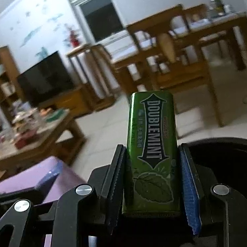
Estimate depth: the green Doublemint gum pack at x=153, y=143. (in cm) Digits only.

11.3

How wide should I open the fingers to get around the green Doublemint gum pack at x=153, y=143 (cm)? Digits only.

2.8

